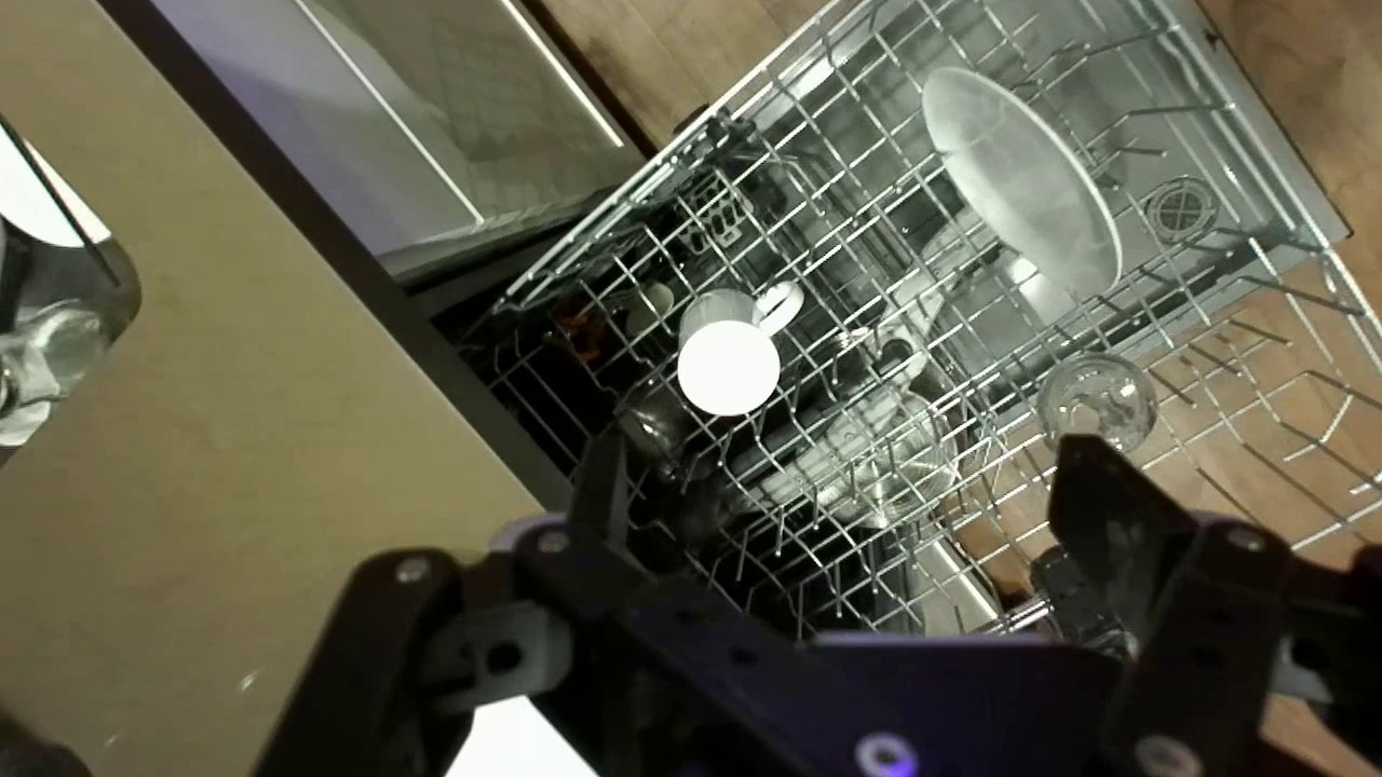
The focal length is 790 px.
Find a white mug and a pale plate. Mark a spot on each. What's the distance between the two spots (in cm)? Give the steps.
White mug: pixel (728, 362), depth ≈ 62.9 cm
Pale plate: pixel (1019, 177), depth ≈ 55.6 cm
Offset across the image ≈ 23.8 cm
Depth offset = 62.9 - 55.6 = 7.3 cm
Total distance = sqrt(offset across the image^2 + depth offset^2) = sqrt(23.8^2 + 7.3^2) = 24.9 cm
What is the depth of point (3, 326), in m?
0.611
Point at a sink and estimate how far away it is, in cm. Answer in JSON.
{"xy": [76, 273], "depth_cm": 61.3}
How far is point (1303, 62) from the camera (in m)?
1.033
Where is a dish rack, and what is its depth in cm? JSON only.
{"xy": [827, 257], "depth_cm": 71.2}
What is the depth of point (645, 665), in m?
0.088
